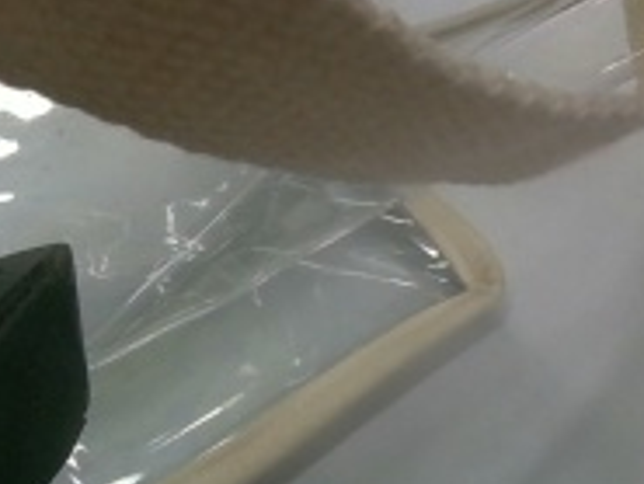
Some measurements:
1. How far do you reckon the handle strap at x=134, y=19 is from the bag at x=308, y=419 in cm? Tell me briefly.
Around 12.0 cm.
2. Is the bag at x=308, y=419 nearer the camera than the handle strap at x=134, y=19 is?
Nope.
3. Range to pixel x=530, y=426 in cm? Tell me briefly.
Depth: 17.2 cm.
